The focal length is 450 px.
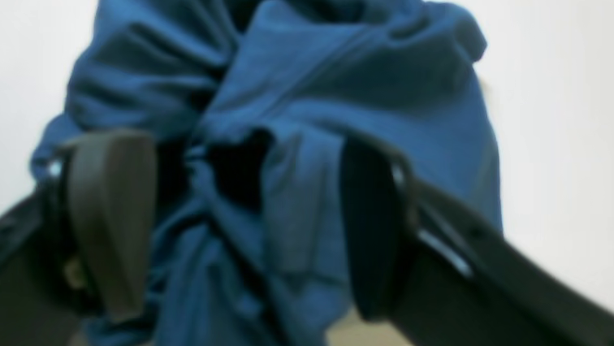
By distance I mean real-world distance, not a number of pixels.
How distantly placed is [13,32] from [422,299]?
1.010 ft

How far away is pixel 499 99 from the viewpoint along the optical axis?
286 millimetres

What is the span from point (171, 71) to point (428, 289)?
5.01 inches

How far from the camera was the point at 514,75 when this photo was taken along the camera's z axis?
296 millimetres

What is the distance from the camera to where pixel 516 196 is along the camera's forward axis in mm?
260

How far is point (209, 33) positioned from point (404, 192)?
0.114 meters

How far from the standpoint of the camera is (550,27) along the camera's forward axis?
31.6 centimetres

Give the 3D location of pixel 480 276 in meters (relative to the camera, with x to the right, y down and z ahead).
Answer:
(0.026, 0.016, 0.071)

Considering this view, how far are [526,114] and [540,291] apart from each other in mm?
241

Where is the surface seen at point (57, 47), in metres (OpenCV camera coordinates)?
(-0.161, -0.081, 0.271)

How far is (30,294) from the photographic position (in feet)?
0.230

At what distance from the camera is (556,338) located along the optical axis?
59mm

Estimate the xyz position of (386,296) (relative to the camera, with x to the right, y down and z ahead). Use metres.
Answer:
(0.016, 0.025, 0.092)

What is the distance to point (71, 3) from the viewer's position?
287mm

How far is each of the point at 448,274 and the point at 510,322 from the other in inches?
0.51

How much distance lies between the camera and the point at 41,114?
249 mm

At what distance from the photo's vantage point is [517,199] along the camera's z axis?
259 millimetres
